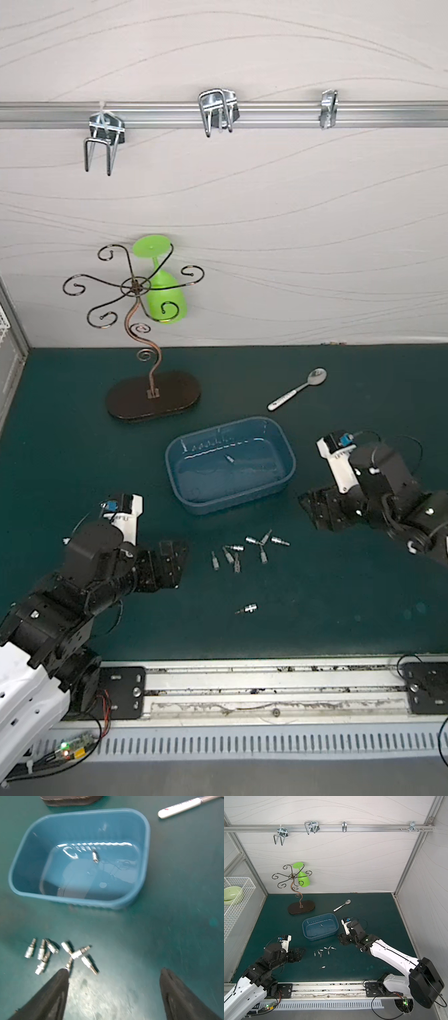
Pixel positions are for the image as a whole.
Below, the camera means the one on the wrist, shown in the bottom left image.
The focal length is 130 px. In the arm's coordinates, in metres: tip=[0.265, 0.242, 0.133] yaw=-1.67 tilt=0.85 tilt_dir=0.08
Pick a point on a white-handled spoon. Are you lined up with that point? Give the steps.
White-handled spoon: at (179, 806)
Where the gripper would land if it went straight down: (128, 967)
Offset right in the picture ≈ 0.125 m
Offset up in the picture ≈ 0.301 m
Picture right, in the arm's axes = (cos(yaw), sin(yaw)) = (cos(-1.67), sin(-1.67)) = (-0.099, -0.995)
Picture up, in the arm's axes = (-sin(yaw), cos(yaw)) = (0.995, -0.099)
Move = offset right · picture right + offset up · picture up = 0.125 · (-0.099, -0.995) + 0.301 · (0.995, -0.099) = (0.287, -0.154) m
Target = tip + move = (0.265, 0.242) + (0.287, -0.154) = (0.552, 0.088) m
Length of the move = √(0.287² + (-0.154)²) = 0.326 m
Lined up (within 0.02 m)? 0.326 ≥ 0.02, so no
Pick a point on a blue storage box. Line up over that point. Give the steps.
Blue storage box: at (29, 860)
Where the gripper would land if it went straight down: (128, 967)
Offset right in the picture ≈ -0.195 m
Offset up in the picture ≈ 0.195 m
Picture right, in the arm's axes = (cos(yaw), sin(yaw)) = (cos(-1.67), sin(-1.67)) = (-0.099, -0.995)
Picture up, in the arm's axes = (-sin(yaw), cos(yaw)) = (0.995, -0.099)
Move = offset right · picture right + offset up · picture up = -0.195 · (-0.099, -0.995) + 0.195 · (0.995, -0.099) = (0.213, 0.175) m
Target = tip + move = (0.265, 0.242) + (0.213, 0.175) = (0.478, 0.417) m
Length of the move = √(0.213² + 0.175²) = 0.276 m
Lined up to begin with (within 0.02 m)? 0.276 ≥ 0.02, so no
